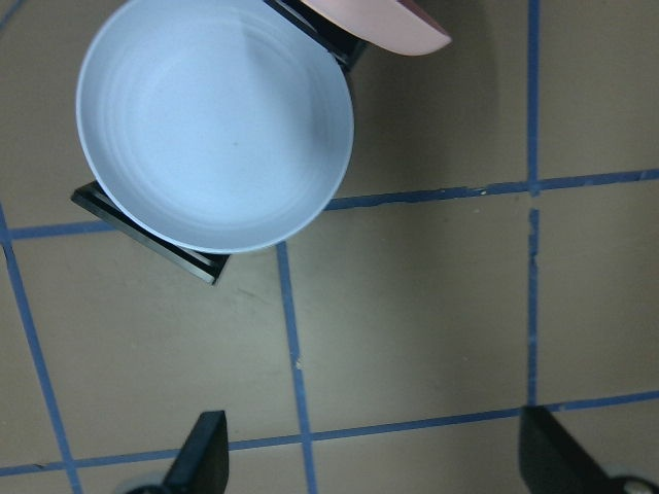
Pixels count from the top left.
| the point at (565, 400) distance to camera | 510 mm |
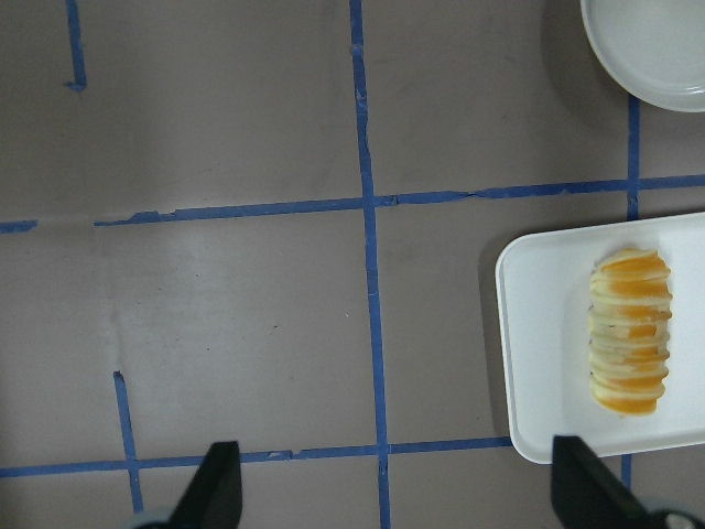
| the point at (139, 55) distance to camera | 444 mm |
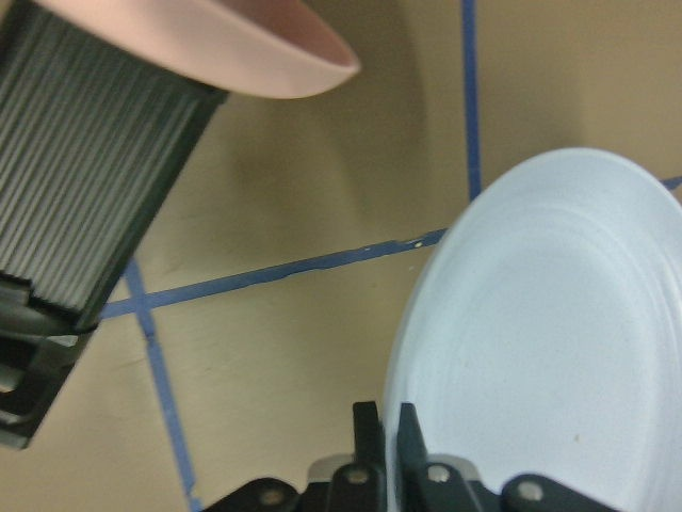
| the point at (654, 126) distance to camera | 382 mm |
